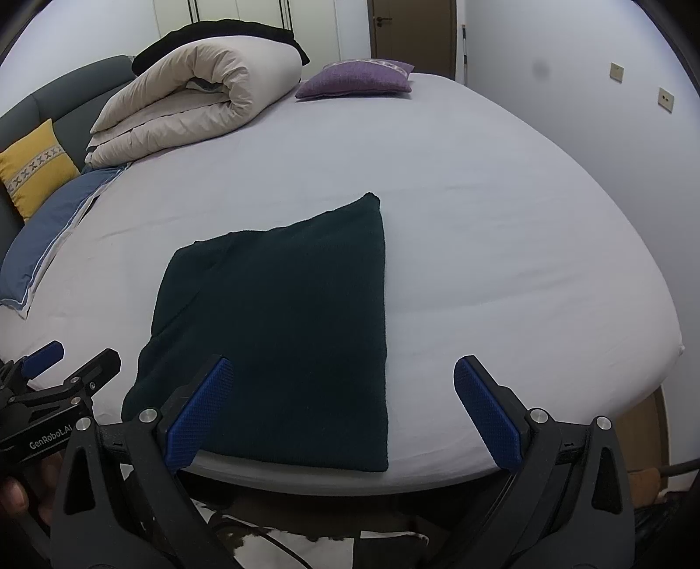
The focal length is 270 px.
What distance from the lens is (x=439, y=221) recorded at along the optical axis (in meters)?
0.28

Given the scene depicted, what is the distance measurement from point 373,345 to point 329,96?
910 mm

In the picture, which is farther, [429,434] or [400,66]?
[400,66]

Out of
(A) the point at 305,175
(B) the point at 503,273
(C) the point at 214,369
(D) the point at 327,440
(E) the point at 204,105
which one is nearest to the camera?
(C) the point at 214,369

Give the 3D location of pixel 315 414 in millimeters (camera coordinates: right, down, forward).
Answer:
(-18, 85, 158)

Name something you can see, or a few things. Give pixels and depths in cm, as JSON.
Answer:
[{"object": "bed", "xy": [502, 244], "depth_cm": 24.8}, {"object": "garment", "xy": [285, 332], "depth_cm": 19.4}]

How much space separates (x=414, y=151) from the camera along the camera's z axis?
39.9cm

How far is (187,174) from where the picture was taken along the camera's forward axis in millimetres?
483

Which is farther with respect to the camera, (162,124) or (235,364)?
(162,124)

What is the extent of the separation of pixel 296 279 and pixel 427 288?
0.11 meters

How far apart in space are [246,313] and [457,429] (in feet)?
0.59

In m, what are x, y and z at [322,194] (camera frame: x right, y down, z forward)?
(-0.026, -0.112, 0.336)

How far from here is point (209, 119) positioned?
597 mm

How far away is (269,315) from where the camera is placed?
0.20 metres

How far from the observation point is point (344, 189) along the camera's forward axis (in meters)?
0.34

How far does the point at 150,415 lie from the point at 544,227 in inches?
15.23

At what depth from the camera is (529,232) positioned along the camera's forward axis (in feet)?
0.84

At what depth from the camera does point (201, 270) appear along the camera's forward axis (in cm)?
24.8
